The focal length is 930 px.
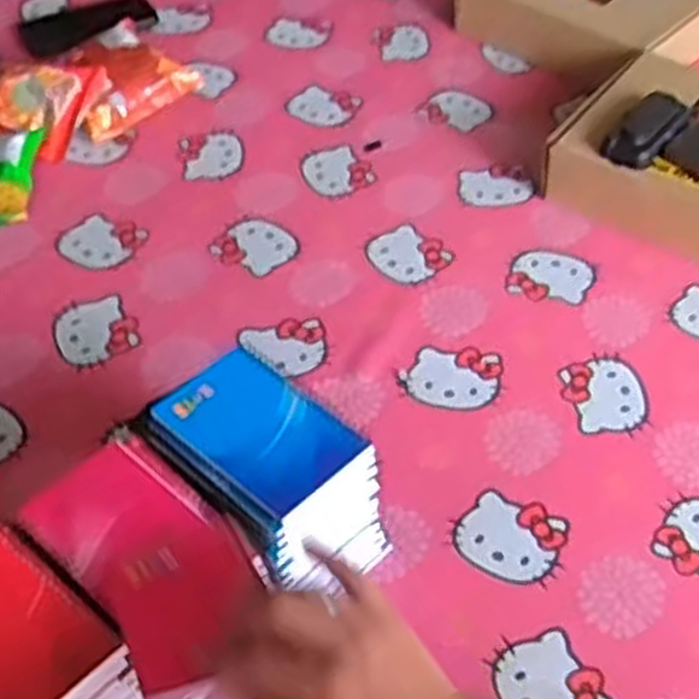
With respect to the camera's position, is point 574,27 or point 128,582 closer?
point 128,582

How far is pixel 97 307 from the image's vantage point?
0.908 metres

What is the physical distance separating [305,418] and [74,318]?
365 mm

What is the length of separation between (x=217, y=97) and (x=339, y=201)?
25.3cm

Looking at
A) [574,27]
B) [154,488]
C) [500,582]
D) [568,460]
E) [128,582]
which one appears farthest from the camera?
[574,27]

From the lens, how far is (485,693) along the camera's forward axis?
2.052ft

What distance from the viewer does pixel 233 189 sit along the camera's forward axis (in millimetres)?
1035

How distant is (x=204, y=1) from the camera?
1.334 meters

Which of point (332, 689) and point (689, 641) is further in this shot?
point (689, 641)

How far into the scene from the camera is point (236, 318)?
89.7 centimetres

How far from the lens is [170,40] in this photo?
1262 mm

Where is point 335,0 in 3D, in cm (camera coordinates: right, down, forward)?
(-1.7, -47.6, 133.3)

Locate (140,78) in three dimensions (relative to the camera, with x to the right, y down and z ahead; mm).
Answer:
(-237, -306, 1112)

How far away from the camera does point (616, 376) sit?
82.6 cm

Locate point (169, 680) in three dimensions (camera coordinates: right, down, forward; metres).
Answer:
(-0.091, 0.168, 0.465)

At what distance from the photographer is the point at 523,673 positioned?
0.637m

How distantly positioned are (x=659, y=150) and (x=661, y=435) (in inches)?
11.81

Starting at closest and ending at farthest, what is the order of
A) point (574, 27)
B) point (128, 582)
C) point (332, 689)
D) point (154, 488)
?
point (332, 689) < point (128, 582) < point (154, 488) < point (574, 27)

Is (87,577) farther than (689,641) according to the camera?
No

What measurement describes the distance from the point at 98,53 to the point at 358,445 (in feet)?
2.333

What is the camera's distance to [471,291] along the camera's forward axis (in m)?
0.915

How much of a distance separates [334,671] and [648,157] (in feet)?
2.171

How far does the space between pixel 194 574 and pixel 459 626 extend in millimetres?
219
